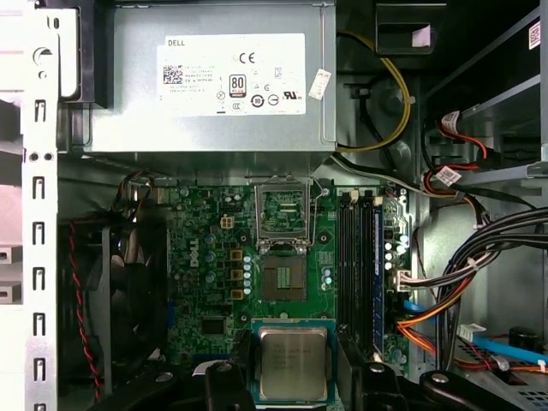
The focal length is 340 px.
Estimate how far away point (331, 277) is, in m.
0.317
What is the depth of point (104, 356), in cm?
17.6
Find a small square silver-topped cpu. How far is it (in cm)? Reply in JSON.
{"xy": [294, 353], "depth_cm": 15.0}
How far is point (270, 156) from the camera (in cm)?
19.6
